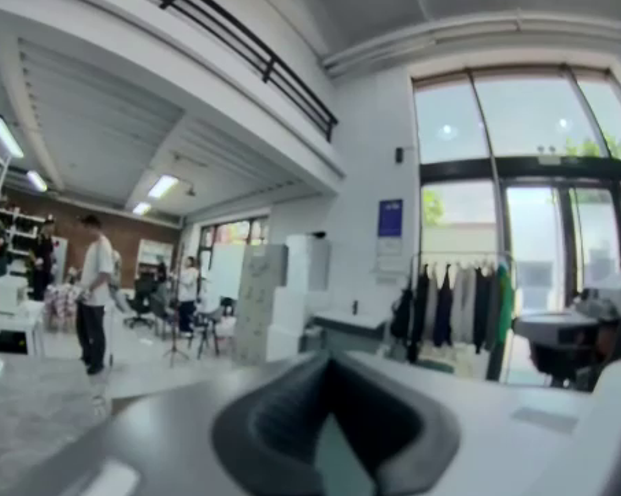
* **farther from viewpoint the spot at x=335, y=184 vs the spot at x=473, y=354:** spot at x=335, y=184
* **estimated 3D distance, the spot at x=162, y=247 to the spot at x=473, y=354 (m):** 6.59
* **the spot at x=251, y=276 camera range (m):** 2.80
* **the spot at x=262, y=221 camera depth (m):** 4.04
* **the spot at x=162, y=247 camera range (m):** 4.87
